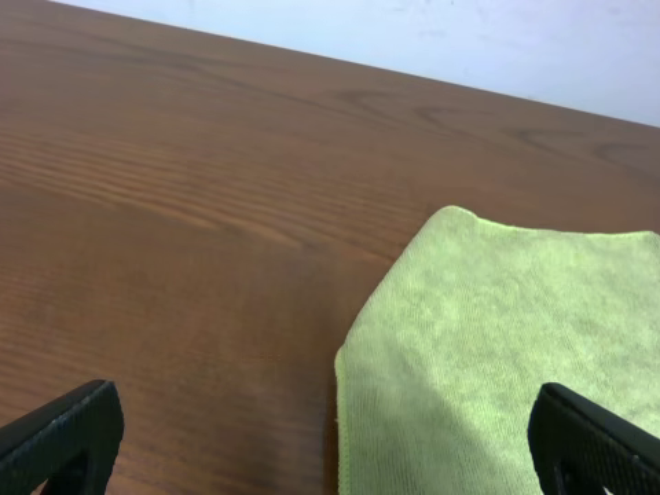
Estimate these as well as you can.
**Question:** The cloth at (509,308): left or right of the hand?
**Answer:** Right, as far as I can tell.

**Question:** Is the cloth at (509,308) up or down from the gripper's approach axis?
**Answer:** The gripper should go down.

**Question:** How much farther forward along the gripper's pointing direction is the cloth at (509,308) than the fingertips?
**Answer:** Approx. 18.7 centimetres.

